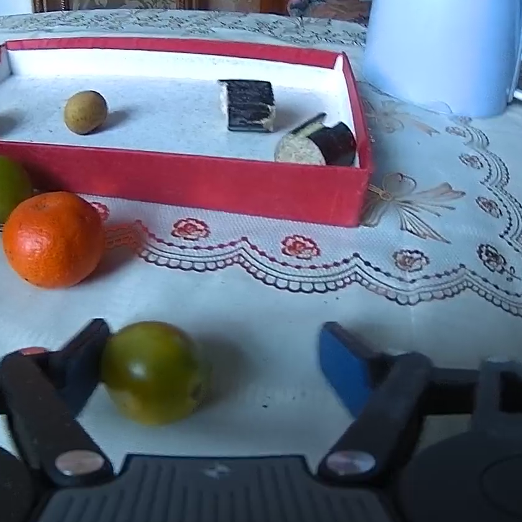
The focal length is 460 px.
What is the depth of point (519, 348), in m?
0.15
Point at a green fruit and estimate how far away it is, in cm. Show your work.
Position in the image: (154, 371)
Endpoints: (108, 392), (197, 353)
Size in pixels = sqrt((197 - 108)^2 + (392 - 353)^2) = 97 px
Real size: about 2.6 cm
Distance from the camera = focal length * real size / size in pixels = 460 * 2.6 / 97 = 12.3 cm
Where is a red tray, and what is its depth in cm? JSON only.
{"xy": [118, 171], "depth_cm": 22.4}
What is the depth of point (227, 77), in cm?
37.1
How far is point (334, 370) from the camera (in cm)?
11.6
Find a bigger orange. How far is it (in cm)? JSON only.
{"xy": [52, 236], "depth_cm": 17.1}
